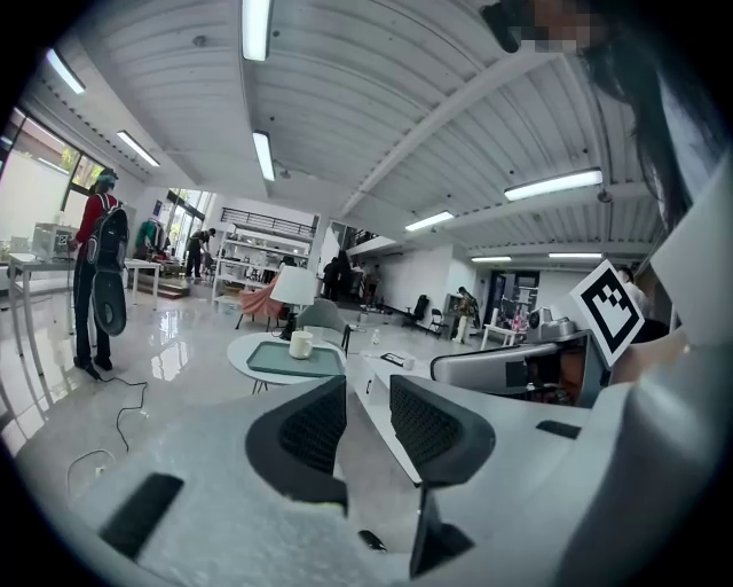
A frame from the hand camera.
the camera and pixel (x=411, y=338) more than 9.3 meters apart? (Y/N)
N
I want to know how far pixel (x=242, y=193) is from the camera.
3.29 meters
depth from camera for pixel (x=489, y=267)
5.43 meters
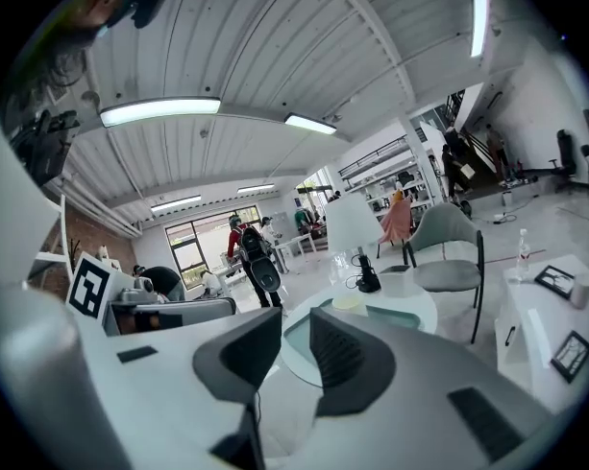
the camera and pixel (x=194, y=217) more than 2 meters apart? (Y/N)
Y
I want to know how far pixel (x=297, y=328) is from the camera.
0.44 meters
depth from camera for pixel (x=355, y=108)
2.31 meters
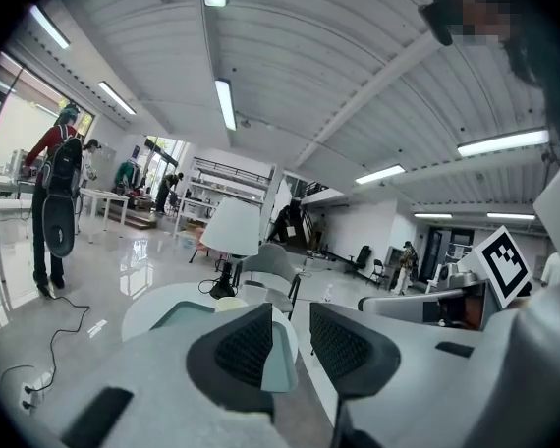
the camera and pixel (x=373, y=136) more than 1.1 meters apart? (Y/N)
Y
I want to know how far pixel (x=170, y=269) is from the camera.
1.81 meters
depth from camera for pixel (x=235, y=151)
3.92 meters
